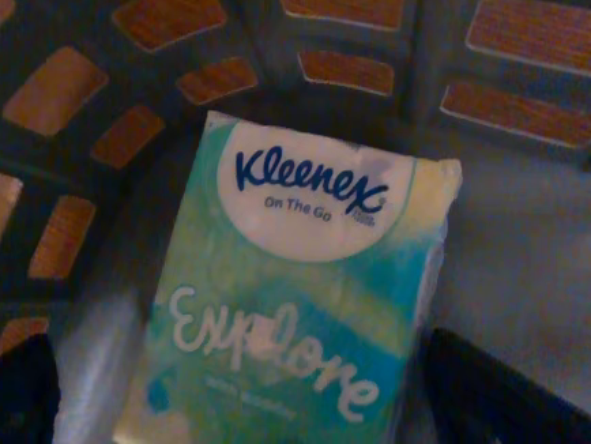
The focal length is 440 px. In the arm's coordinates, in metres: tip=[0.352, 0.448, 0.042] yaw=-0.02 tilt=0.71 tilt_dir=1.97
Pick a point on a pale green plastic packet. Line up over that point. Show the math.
Pale green plastic packet: pixel (304, 255)
Where the gripper would land: (240, 356)
Gap right in the picture ≈ 0.017 m
Gap up in the picture ≈ 0.021 m
Picture right, in the arm's axes = (cos(yaw), sin(yaw)) = (cos(-0.02), sin(-0.02)) = (1.000, -0.020)
Picture up, in the arm's axes = (-sin(yaw), cos(yaw)) = (0.020, 1.000)
Move = gap right × picture right + gap up × picture up = 0.017 × (1.000, -0.020) + 0.021 × (0.020, 1.000) = (0.017, 0.021) m
Target = tip + move = (0.352, 0.448) + (0.017, 0.021) = (0.369, 0.469) m
Distance to move = √(0.017² + 0.021²) = 0.027 m
Lined up already (within 0.02 m)? 0.027 ≥ 0.02, so no
